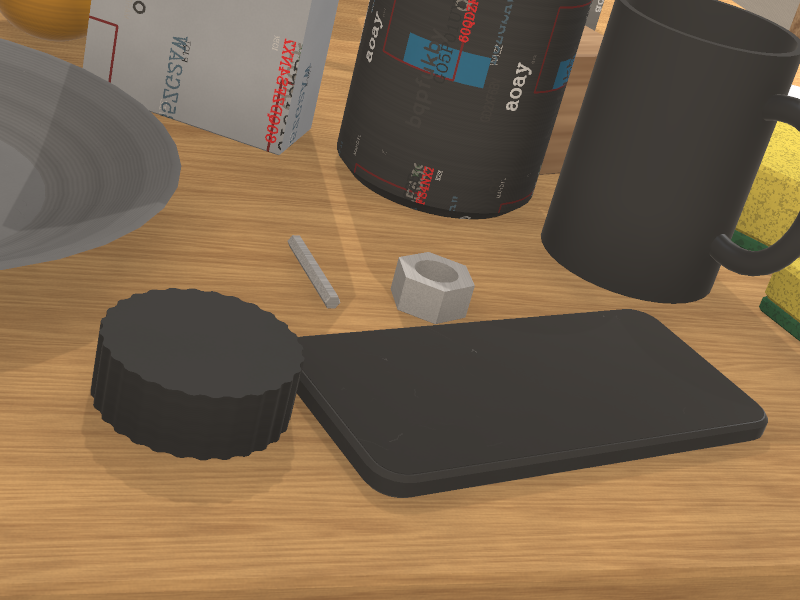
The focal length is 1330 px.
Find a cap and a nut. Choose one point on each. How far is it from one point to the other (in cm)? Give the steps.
Cap: at (195, 373), depth ≈ 36.9 cm
Nut: at (432, 287), depth ≈ 46.6 cm
Difference across the image ≈ 7.2 cm
Depth difference = 46.6 − 36.9 = 9.7 cm
Total distance = √(difference across the image² + depth difference²) = √(7.2² + 9.7²) = 12.1 cm
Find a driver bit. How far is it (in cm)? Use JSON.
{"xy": [314, 272], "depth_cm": 47.4}
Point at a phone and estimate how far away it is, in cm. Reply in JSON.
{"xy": [516, 399], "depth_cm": 42.3}
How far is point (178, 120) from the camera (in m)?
0.577
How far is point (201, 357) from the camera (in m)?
0.377
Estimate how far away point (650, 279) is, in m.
0.525
